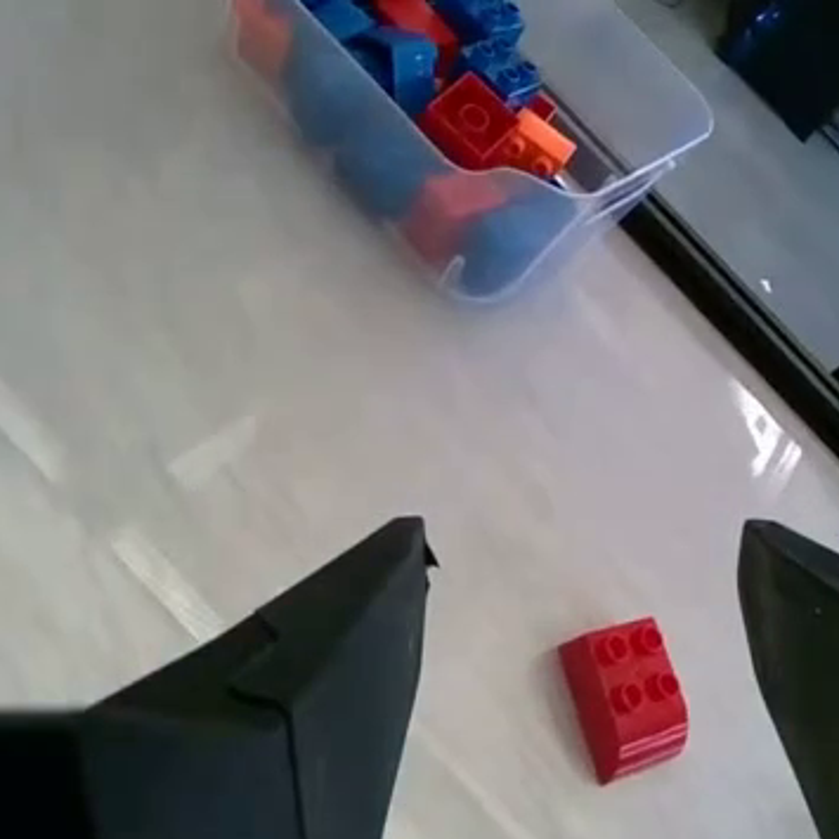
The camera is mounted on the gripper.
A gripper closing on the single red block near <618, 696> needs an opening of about 0.037 m.
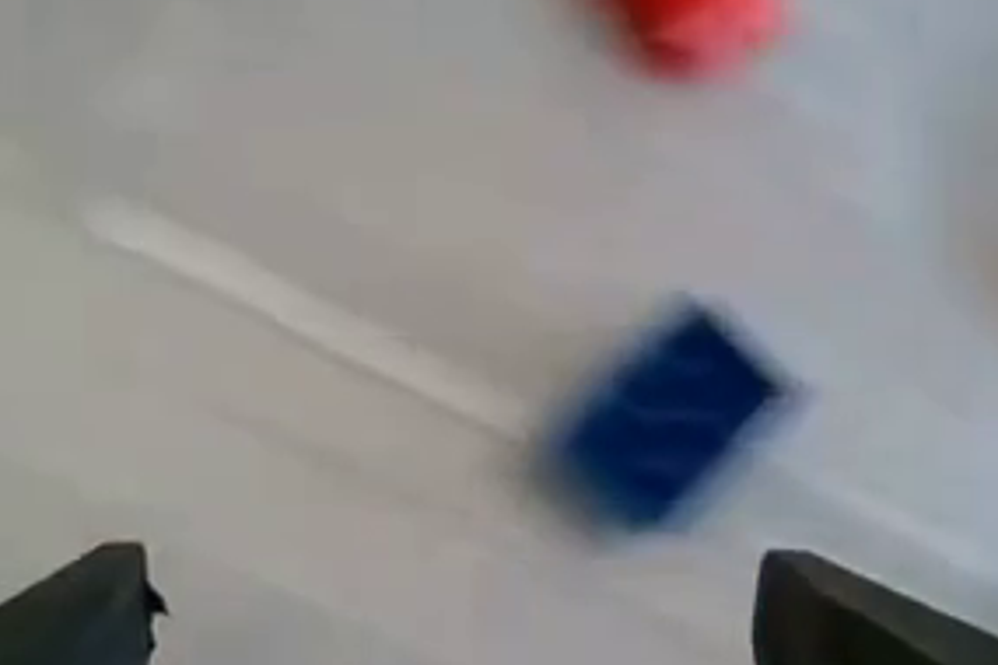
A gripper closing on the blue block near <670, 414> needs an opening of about 0.033 m.
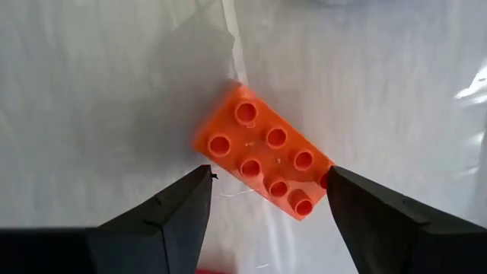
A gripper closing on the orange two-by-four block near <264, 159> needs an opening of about 0.029 m.
